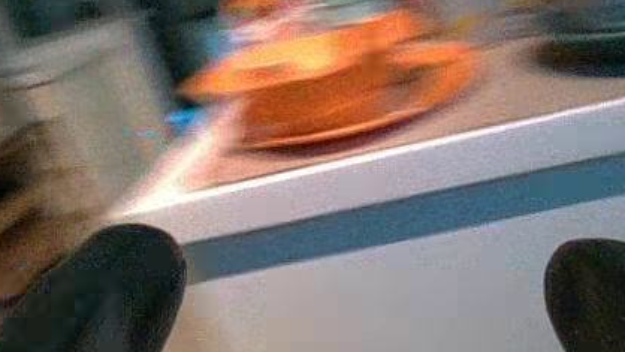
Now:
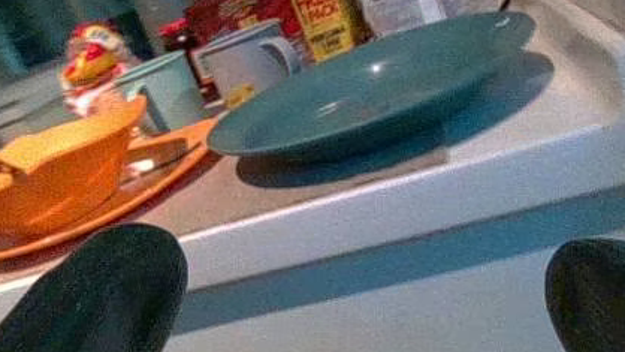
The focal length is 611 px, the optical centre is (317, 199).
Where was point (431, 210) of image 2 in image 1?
out of view
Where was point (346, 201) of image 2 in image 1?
out of view
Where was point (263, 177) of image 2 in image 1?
[588, 69]
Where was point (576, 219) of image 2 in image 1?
out of view
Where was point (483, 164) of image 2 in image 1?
out of view
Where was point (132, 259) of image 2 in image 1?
on the gripper
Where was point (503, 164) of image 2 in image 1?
out of view
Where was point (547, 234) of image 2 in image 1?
out of view
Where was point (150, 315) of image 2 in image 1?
on the gripper
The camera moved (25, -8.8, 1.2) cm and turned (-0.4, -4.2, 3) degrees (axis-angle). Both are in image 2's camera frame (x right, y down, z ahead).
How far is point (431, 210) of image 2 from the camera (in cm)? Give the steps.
Match in image 1: out of view, so can't triangulate
Depth by eye ≈ 30.9 cm
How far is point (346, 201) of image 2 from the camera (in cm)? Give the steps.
Match in image 1: out of view, so can't triangulate
Depth by eye ≈ 31.7 cm
